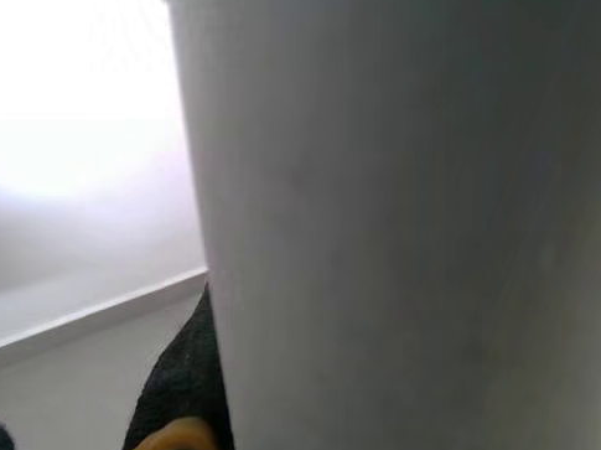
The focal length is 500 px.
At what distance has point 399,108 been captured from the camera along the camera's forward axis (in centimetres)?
4.4

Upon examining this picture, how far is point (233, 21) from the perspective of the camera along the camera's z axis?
0.049 m

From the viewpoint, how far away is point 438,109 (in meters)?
0.043

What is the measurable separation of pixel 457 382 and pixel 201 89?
0.043 meters

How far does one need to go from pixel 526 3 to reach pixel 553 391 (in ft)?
0.134

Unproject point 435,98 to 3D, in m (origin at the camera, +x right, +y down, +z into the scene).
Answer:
(0.012, -0.011, 0.043)

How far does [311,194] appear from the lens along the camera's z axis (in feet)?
0.164

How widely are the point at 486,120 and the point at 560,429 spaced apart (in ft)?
0.129

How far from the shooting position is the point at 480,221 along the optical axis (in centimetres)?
4.6

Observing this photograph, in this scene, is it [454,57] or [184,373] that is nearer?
[454,57]

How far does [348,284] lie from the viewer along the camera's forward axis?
0.052 metres

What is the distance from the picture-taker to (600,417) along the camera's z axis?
0.192 feet

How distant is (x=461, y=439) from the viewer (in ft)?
0.193

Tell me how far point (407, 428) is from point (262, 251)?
27mm

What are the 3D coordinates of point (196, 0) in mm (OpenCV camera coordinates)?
(-11, -23, 52)

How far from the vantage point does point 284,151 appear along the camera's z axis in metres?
0.050

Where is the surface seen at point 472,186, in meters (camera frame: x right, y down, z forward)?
(0.016, -0.003, 0.045)

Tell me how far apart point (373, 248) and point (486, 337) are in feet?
0.051

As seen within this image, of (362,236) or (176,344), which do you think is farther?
(176,344)

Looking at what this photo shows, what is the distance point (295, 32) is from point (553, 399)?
48 millimetres
